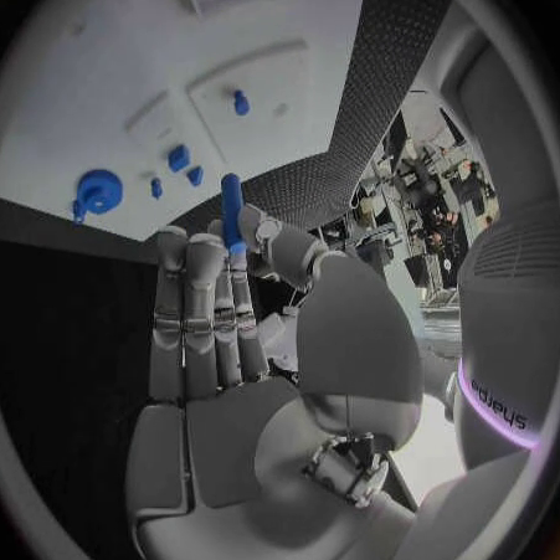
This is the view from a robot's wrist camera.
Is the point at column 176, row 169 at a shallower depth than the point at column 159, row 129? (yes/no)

no

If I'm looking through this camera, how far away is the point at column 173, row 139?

I'd say 13.1 centimetres.

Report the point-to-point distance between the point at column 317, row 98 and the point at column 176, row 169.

approx 17.1 centimetres

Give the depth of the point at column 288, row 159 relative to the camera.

Maybe 24.1 centimetres.

